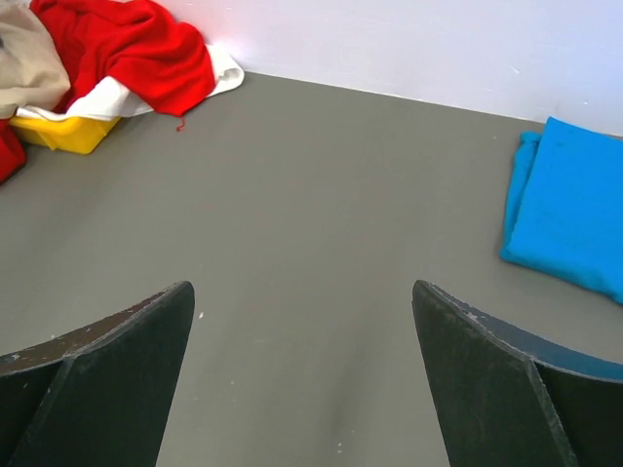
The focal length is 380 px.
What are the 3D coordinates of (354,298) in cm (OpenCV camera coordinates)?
(4.3, 6.6, 38.5)

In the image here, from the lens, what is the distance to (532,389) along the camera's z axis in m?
0.07

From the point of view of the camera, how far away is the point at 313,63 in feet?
1.89

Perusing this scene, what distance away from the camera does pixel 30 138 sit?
0.55 meters

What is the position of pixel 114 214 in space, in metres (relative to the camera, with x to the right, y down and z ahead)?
(-0.247, -0.024, 0.477)

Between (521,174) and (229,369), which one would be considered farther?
(521,174)

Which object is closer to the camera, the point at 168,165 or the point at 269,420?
the point at 269,420

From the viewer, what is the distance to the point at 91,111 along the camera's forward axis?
1.681 ft

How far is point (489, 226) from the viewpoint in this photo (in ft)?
1.38

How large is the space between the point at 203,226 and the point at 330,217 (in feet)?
0.50

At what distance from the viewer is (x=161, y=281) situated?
414 mm

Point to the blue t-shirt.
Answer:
(575, 209)

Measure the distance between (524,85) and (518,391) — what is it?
1.692ft

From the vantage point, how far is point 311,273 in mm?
405

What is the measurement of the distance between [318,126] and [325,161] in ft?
0.23

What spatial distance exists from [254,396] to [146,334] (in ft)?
0.86

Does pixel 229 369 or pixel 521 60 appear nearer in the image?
pixel 229 369

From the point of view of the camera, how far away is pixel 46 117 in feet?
1.64
